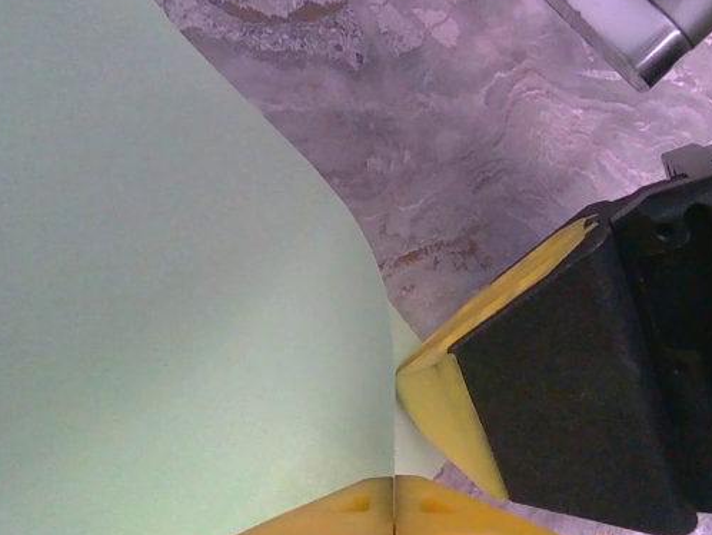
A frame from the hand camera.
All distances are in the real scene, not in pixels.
Question: So how far is the spot at pixel 149,89 from the spot at pixel 7,45? Reply in plain English.
Answer: The actual distance between the spot at pixel 149,89 and the spot at pixel 7,45 is close to 0.028 meters.

Question: depth of the spot at pixel 619,325
Reply in plain English.
Answer: The spot at pixel 619,325 is at a depth of 0.096 meters.

Question: camera to the spot at pixel 508,283 distance pls
Reply in plain English.
Answer: From where the picture was taken, the spot at pixel 508,283 is about 0.132 meters away.

Question: How far from the spot at pixel 619,325 is the spot at pixel 508,283? Reply in plain English.
Answer: The real-world distance between the spot at pixel 508,283 and the spot at pixel 619,325 is approximately 0.038 meters.

Question: Is it the case that the spot at pixel 538,482 is closer to the camera than the spot at pixel 462,281?
Answer: yes

Question: How far is the spot at pixel 538,482 from the spot at pixel 246,26? Reply in plain English.
Answer: The straight-line distance between the spot at pixel 538,482 and the spot at pixel 246,26 is 0.130 meters.

